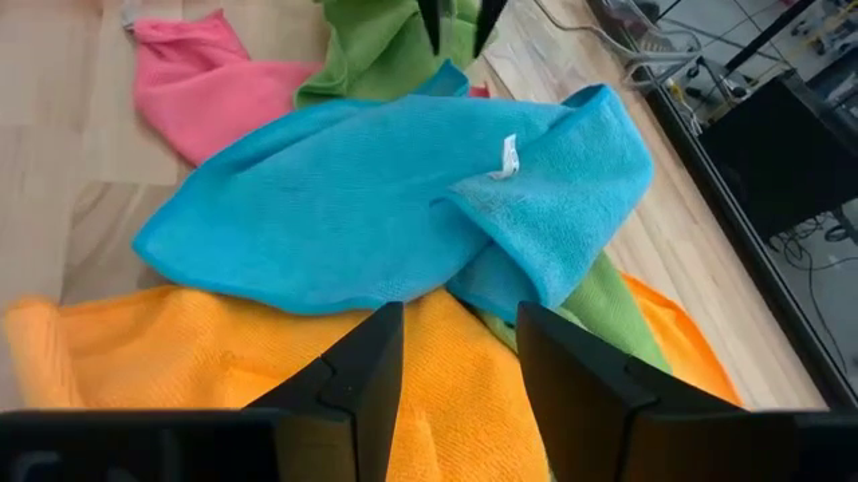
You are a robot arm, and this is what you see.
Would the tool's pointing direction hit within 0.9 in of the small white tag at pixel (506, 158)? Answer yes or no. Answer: no
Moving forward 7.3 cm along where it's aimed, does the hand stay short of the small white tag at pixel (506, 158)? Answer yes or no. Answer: yes
